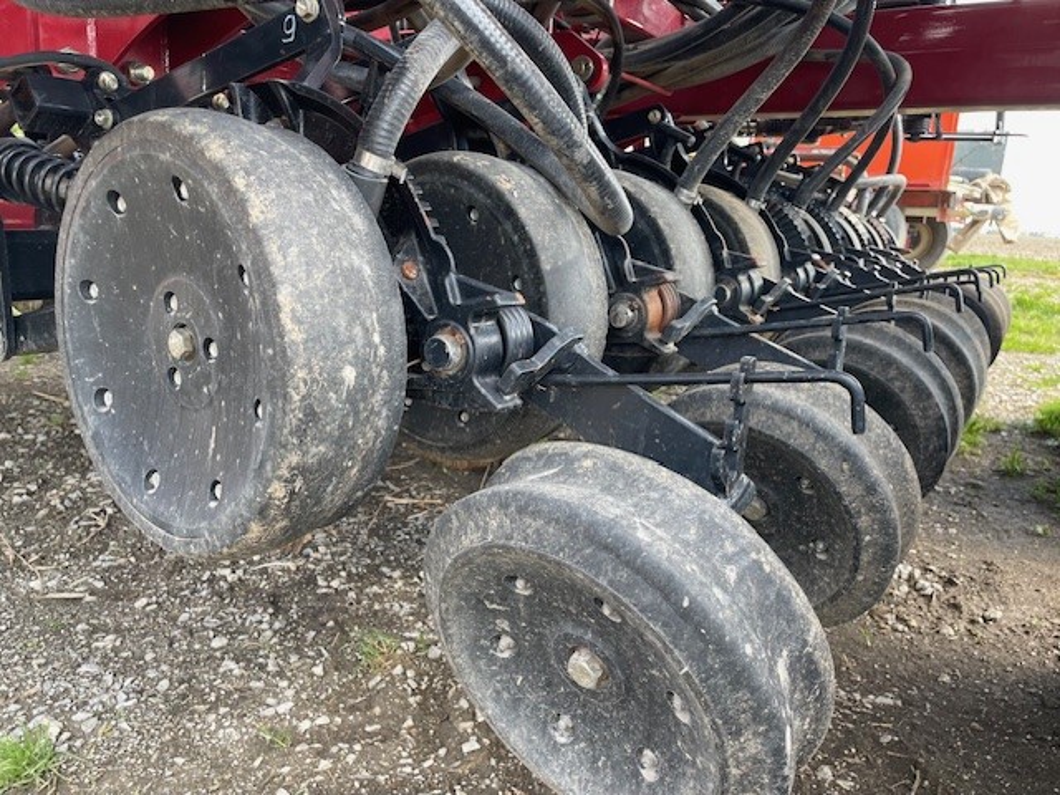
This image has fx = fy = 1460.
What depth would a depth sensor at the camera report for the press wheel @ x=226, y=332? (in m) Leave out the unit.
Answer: 1.32
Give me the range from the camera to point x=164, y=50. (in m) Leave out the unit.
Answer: 1.85
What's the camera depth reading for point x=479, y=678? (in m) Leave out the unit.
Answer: 1.38
